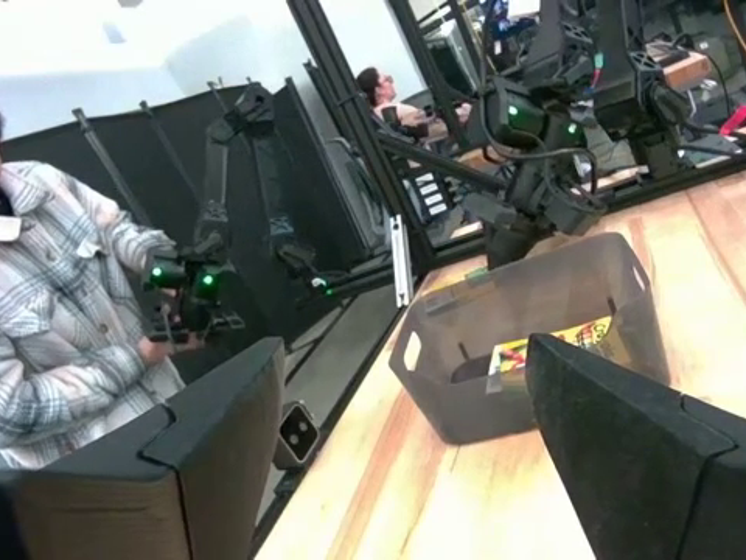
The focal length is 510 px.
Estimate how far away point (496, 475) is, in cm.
34.2
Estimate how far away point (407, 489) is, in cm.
36.8
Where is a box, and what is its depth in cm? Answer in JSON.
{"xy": [572, 293], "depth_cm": 43.7}
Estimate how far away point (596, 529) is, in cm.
8.6
